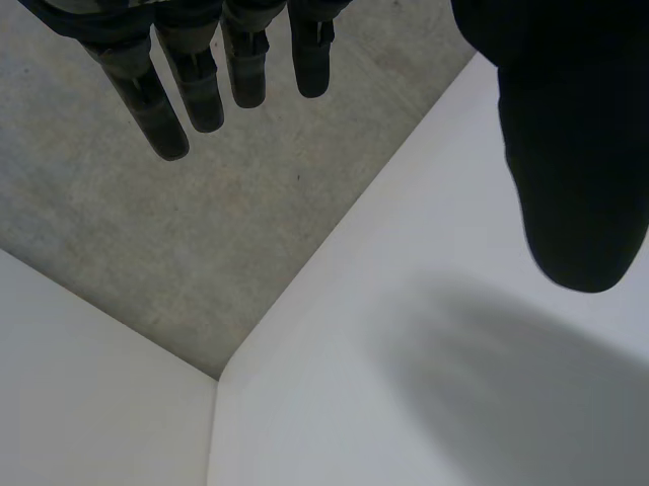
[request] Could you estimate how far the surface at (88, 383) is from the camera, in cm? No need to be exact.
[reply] 46 cm
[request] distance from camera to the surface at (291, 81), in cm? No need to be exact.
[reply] 61 cm
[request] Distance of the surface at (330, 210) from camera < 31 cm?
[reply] no
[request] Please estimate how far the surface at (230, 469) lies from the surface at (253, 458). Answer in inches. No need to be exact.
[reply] 2 in
